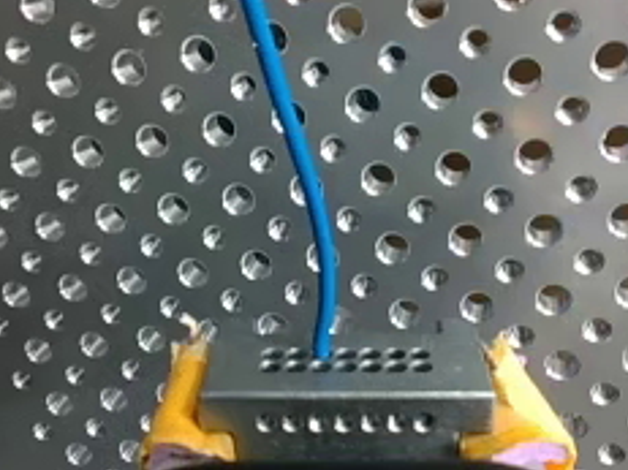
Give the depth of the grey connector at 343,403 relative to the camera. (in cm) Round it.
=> 11 cm
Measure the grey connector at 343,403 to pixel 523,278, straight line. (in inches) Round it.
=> 5 in
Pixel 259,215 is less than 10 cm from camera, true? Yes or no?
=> no
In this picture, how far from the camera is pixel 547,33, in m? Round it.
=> 0.19 m
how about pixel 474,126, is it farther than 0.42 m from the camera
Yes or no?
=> no
